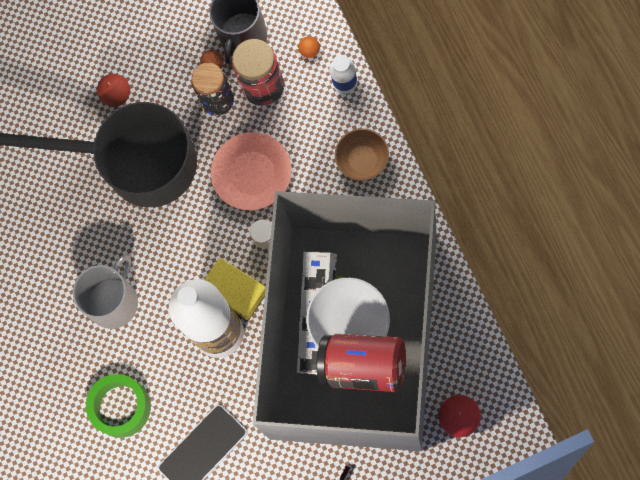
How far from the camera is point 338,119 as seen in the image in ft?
8.56

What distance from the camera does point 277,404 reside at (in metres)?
2.49

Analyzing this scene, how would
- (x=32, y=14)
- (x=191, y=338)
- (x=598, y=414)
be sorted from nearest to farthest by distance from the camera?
(x=191, y=338) → (x=32, y=14) → (x=598, y=414)

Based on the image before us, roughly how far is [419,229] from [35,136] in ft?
2.27

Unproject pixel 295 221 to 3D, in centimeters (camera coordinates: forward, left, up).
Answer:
(251.9, 4.3, 3.2)

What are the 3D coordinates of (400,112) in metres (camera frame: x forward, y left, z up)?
(3.467, -0.193, 0.305)

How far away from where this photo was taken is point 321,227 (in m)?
2.54

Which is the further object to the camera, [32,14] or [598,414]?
[598,414]

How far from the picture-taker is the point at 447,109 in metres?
3.46

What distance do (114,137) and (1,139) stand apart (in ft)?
0.68

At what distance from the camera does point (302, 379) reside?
2.50 metres

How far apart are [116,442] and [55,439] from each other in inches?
4.25

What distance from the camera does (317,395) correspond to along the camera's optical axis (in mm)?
2488

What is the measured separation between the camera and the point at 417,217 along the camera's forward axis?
2422 millimetres

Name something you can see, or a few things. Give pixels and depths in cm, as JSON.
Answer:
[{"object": "bowl", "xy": [361, 154], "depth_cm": 258.5}, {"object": "mug", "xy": [106, 295], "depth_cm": 256.5}]

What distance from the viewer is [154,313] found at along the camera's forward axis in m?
2.55

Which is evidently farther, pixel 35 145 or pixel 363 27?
pixel 363 27

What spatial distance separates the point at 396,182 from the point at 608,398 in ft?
3.19
